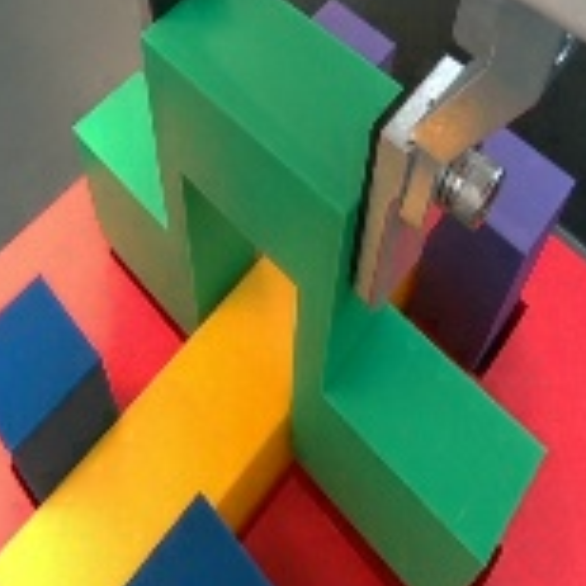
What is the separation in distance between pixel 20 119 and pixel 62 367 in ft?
0.75

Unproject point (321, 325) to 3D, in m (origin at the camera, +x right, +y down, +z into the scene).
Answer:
(0.007, 0.006, 0.149)

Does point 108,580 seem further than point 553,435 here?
No

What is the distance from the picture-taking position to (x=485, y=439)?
16.4cm

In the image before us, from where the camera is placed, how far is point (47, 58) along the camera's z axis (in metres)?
0.36

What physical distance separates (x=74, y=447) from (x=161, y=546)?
0.156 feet

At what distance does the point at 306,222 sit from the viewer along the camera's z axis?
0.13 meters

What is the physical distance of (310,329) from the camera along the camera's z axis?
15.5 cm

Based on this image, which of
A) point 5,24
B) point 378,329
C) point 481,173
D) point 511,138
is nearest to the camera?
point 481,173

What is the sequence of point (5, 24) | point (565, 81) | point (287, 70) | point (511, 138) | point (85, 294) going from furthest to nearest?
point (5, 24) → point (565, 81) → point (85, 294) → point (511, 138) → point (287, 70)

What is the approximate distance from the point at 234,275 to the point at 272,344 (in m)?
0.04

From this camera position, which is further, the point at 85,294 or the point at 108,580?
the point at 85,294

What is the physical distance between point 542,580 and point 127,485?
5.18 inches

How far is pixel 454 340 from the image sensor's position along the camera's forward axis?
223 mm

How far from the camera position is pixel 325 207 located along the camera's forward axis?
4.89 inches

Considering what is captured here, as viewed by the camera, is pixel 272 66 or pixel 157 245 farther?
pixel 157 245

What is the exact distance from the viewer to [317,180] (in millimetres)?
125

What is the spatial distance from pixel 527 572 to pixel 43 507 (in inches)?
5.91

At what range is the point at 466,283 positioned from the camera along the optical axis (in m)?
0.20

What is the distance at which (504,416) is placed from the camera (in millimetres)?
167

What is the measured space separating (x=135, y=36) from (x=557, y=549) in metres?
0.32

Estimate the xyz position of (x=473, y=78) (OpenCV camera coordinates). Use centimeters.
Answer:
(3.0, -2.7, 10.0)

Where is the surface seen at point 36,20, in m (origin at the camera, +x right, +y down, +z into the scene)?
(-0.169, -0.135, 0.377)
